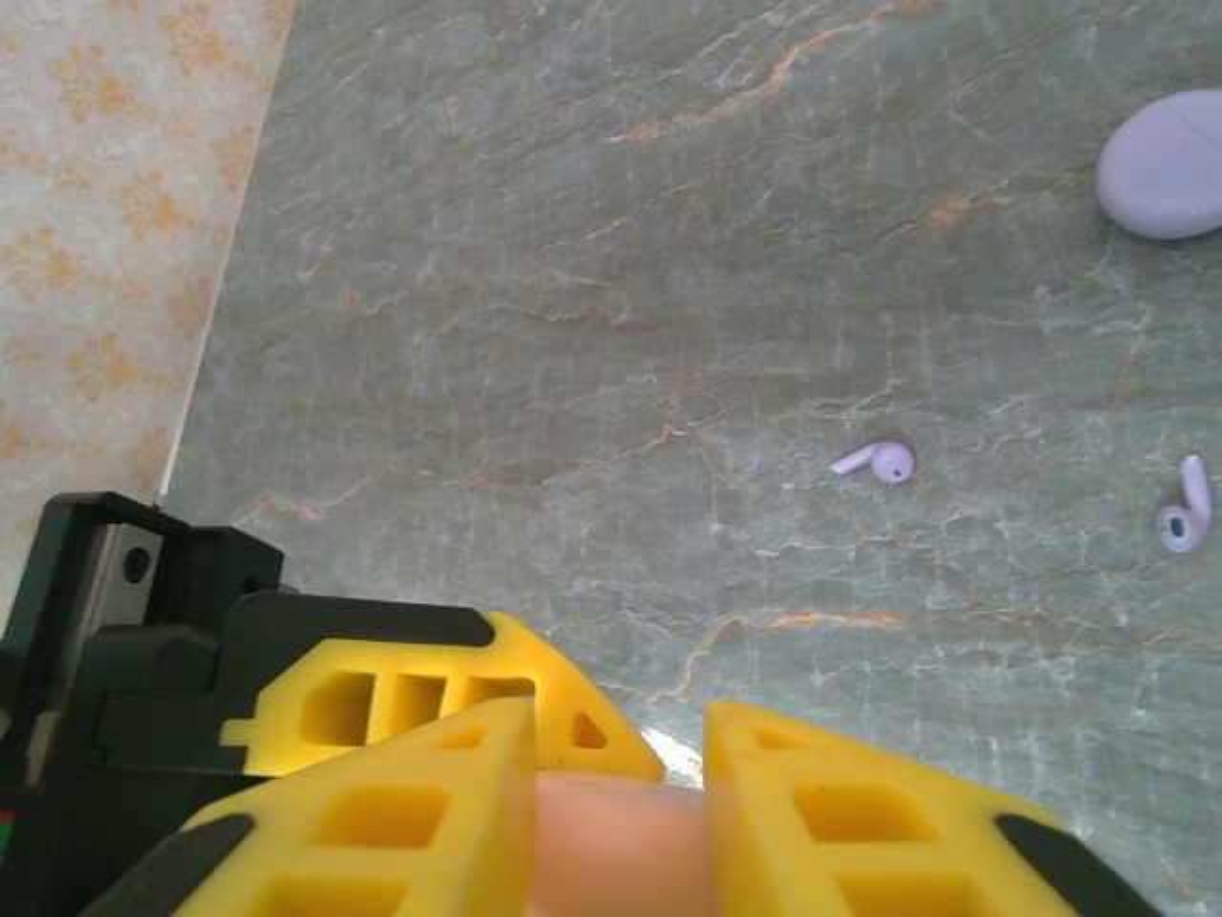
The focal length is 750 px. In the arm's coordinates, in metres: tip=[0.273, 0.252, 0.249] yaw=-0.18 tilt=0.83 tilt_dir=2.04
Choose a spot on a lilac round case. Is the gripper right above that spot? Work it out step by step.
Lilac round case: at (1159, 163)
Where the gripper would land: (955, 632)
Gap right in the picture ≈ 0.080 m
Gap up in the picture ≈ 0.160 m
Picture right, in the arm's axes = (cos(yaw), sin(yaw)) = (cos(-0.18), sin(-0.18)) = (0.984, -0.179)
Picture up, in the arm's axes = (-sin(yaw), cos(yaw)) = (0.179, 0.984)
Move = gap right × picture right + gap up × picture up = 0.080 × (0.984, -0.179) + 0.160 × (0.179, 0.984) = (0.107, 0.143) m
New position = tip + move = (0.273, 0.252) + (0.107, 0.143) = (0.380, 0.395) m
Length of the move = √(0.107² + 0.143²) = 0.179 m
Lined up (within 0.02 m)? 0.179 ≥ 0.02, so no
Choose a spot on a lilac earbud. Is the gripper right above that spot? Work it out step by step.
Lilac earbud: at (888, 459)
Where the gripper would land: (955, 632)
Gap right in the picture ≈ -0.018 m
Gap up in the picture ≈ 0.068 m
Picture right, in the arm's axes = (cos(yaw), sin(yaw)) = (cos(-0.18), sin(-0.18)) = (0.984, -0.179)
Picture up, in the arm's axes = (-sin(yaw), cos(yaw)) = (0.179, 0.984)
Move = gap right × picture right + gap up × picture up = -0.018 × (0.984, -0.179) + 0.068 × (0.179, 0.984) = (-0.006, 0.070) m
New position = tip + move = (0.273, 0.252) + (-0.006, 0.070) = (0.267, 0.322) m
Length of the move = √((-0.006)² + 0.070²) = 0.070 m
Lined up (within 0.02 m)? 0.070 ≥ 0.02, so no
